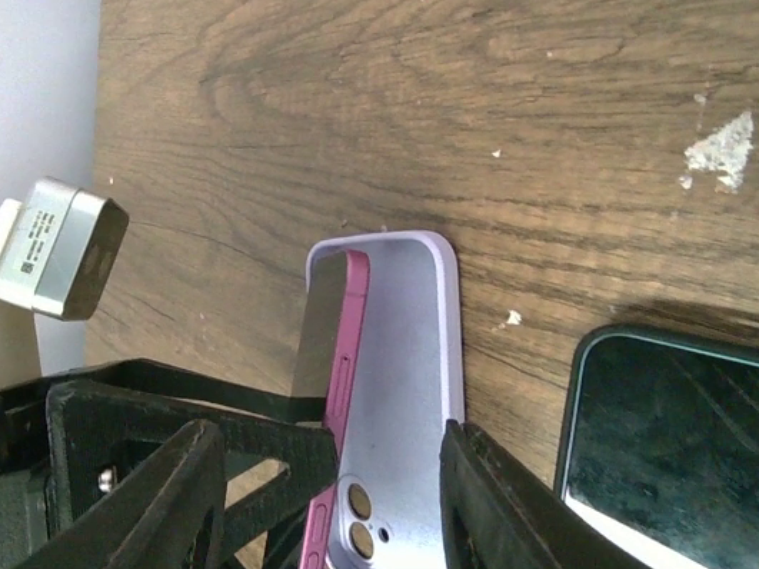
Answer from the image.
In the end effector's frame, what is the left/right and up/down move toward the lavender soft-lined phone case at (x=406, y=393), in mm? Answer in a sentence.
In the tool frame, pointing the fingers straight at the lavender soft-lined phone case at (x=406, y=393) calls for a shift of 31 millimeters to the right and 77 millimeters down.
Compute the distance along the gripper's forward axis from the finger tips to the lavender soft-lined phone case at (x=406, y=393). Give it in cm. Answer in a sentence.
The fingertips would draw even with the lavender soft-lined phone case at (x=406, y=393) after a forward move of 11.2 centimeters.
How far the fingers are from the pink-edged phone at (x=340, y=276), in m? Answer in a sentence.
From the end effector fingertips to the pink-edged phone at (x=340, y=276) it is 0.090 meters.
